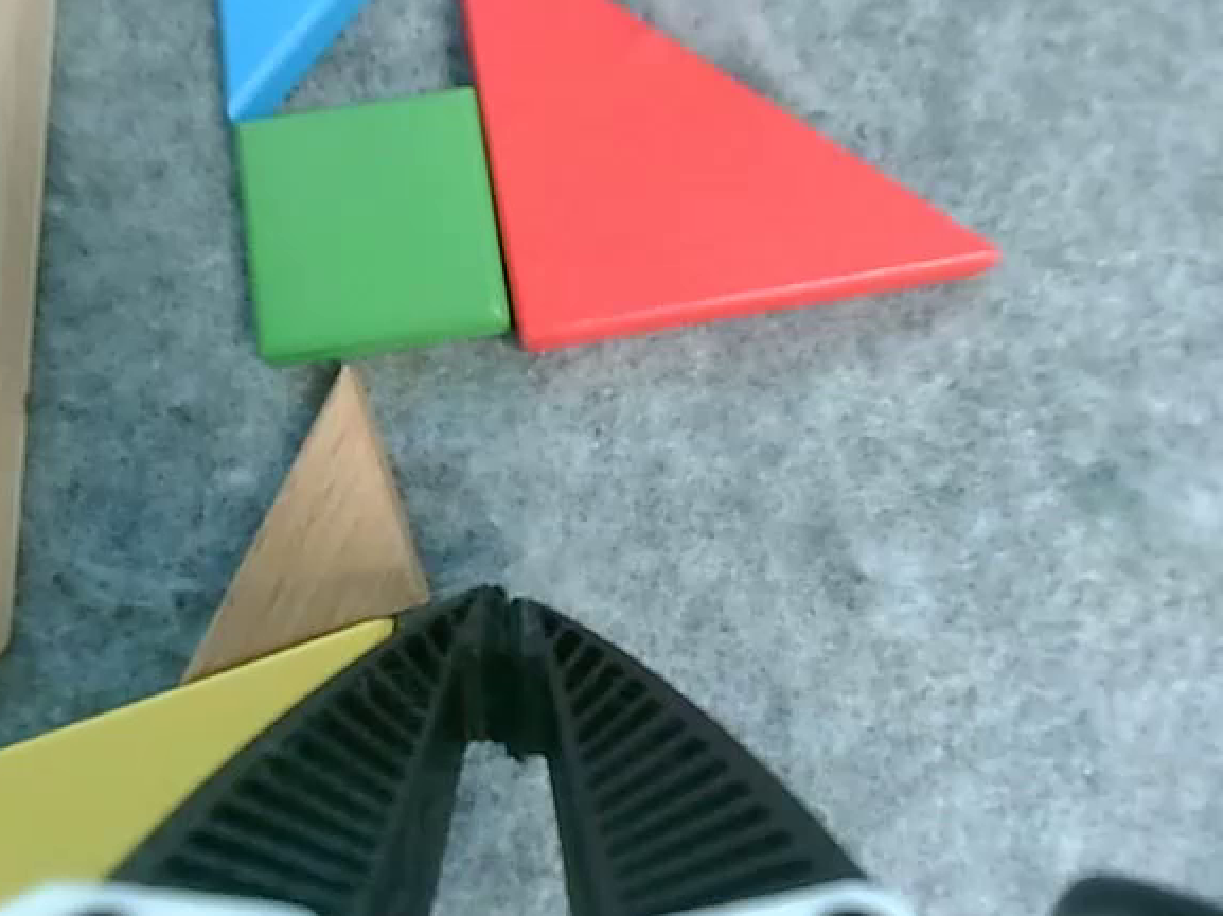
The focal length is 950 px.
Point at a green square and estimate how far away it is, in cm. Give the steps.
Position in the image: (367, 198)
Edge pixels: (248, 246), (493, 209)
Apparent size = √((493 − 248)² + (246 − 209)²) = 248 px
True size ≈ 3.5 cm
Distance = focal length × true size / apparent size = 950 × 3.5 / 248 = 13.4 cm
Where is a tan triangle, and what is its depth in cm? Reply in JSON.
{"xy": [329, 562], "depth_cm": 12.9}
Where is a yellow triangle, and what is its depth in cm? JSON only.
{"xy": [58, 806], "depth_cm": 11.5}
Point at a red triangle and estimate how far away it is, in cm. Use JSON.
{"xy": [664, 202], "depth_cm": 13.6}
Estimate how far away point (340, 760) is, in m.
0.091
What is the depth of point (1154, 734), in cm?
13.4
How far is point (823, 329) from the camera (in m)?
0.142
